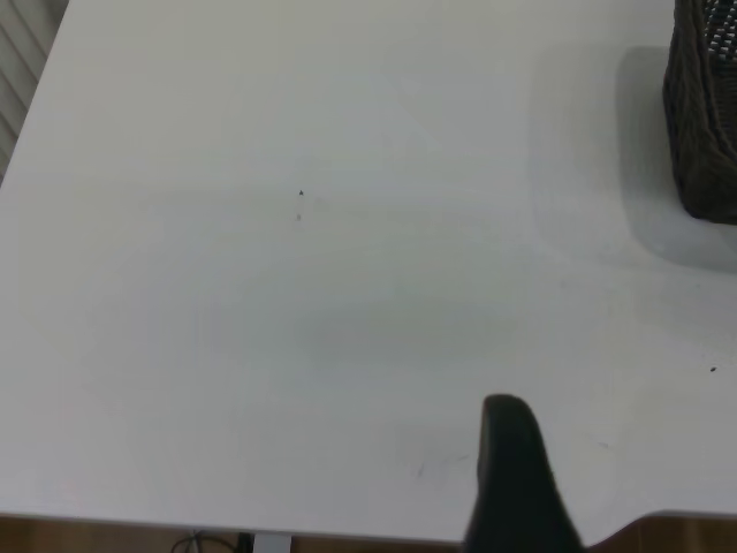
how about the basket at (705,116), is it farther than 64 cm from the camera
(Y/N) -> N
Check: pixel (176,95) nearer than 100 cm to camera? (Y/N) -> Y
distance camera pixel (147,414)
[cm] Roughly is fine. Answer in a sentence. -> Pixel (147,414) appears at a camera distance of 43 cm.
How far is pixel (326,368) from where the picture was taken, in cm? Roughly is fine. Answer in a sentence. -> The distance from the camera to pixel (326,368) is 45 cm.
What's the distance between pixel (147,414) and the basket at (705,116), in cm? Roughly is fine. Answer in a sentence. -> The basket at (705,116) lies at a distance from pixel (147,414) of about 38 cm.
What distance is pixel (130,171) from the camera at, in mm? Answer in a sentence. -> Seen from the camera, pixel (130,171) lies at a depth of 514 mm.
